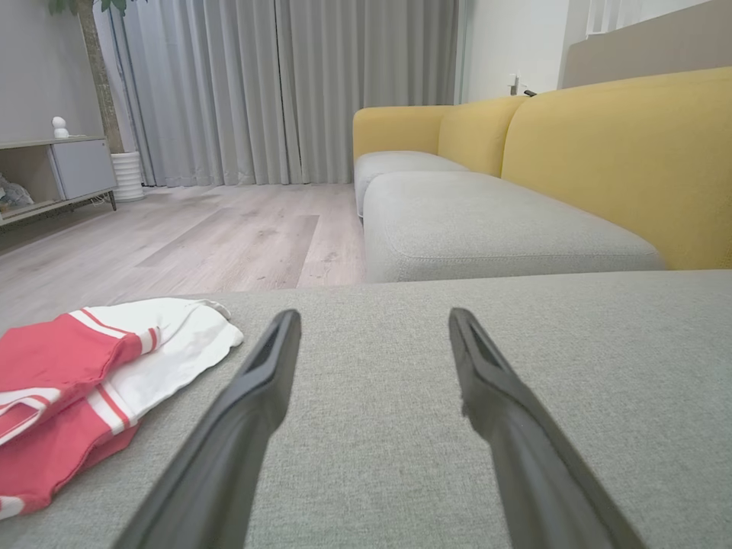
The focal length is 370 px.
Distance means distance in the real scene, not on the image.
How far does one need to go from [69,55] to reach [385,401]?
3.670 m

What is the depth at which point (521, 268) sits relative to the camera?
67.8 cm

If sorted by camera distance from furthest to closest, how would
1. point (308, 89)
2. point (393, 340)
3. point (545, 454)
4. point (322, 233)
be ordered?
1. point (308, 89)
2. point (322, 233)
3. point (393, 340)
4. point (545, 454)

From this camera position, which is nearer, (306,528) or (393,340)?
(306,528)

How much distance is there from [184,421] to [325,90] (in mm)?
3685

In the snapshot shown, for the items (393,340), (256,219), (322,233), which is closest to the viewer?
(393,340)

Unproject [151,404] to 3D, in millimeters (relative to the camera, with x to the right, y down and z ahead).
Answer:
(-141, 85, 240)

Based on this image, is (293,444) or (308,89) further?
(308,89)

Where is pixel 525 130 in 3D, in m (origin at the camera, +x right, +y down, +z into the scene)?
(0.615, -0.557, 1.436)

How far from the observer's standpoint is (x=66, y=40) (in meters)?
2.669

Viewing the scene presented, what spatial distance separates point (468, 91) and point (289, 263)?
2.352 m

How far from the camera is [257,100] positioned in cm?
345.4

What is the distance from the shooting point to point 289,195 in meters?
3.139

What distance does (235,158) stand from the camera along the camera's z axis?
361.4cm

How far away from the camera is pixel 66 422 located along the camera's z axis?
0.217 meters

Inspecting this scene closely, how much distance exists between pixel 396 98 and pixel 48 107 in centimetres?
268.9

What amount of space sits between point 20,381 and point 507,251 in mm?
676

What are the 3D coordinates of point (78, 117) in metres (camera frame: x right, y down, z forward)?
(-2.148, -1.178, 2.779)

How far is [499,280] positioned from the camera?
46.8 centimetres

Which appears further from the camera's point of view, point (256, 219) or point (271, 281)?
point (256, 219)

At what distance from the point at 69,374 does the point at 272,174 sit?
366.2 centimetres

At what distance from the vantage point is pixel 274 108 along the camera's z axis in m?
3.489

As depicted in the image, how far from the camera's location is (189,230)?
84.60 inches
